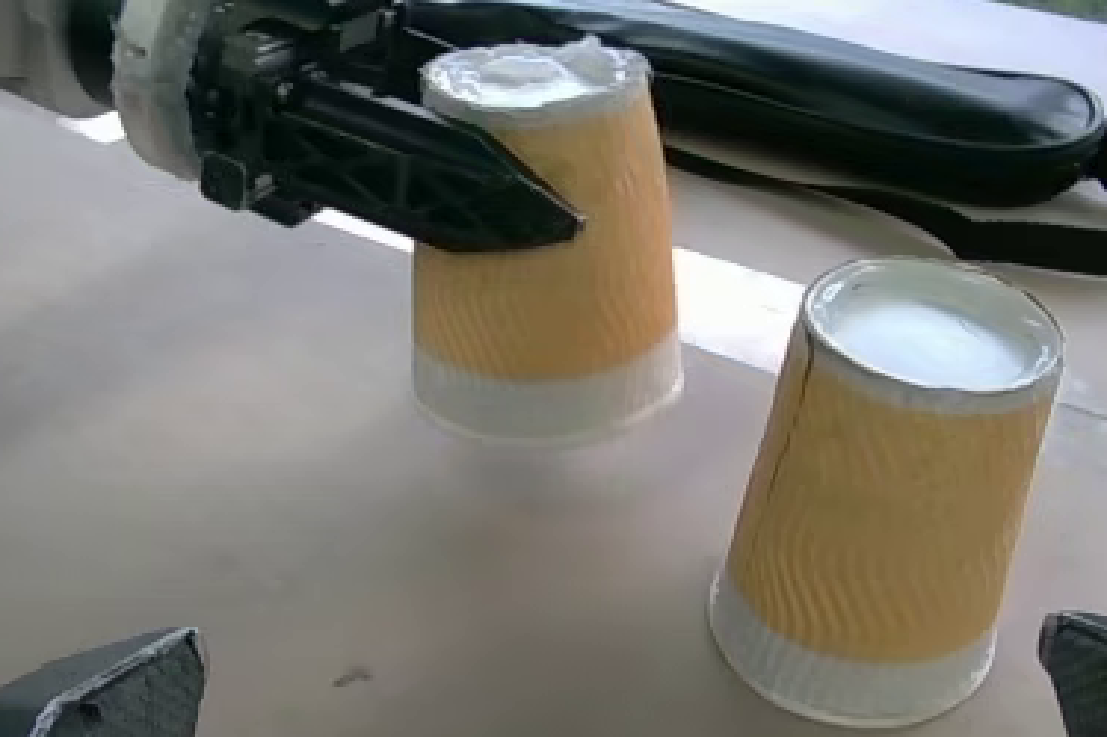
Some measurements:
Does the cup @ (862,578) measure wider than 40 millimetres across? True or false?
=> true
How long is it, the cup @ (862,578)? Answer in millimetres. Reply in plain English.
=> Somewhere around 105 millimetres.
i need the depth for the cup @ (862,578)
Answer in millimetres. Reply in plain English.
=> Roughly 248 millimetres from the viewpoint.
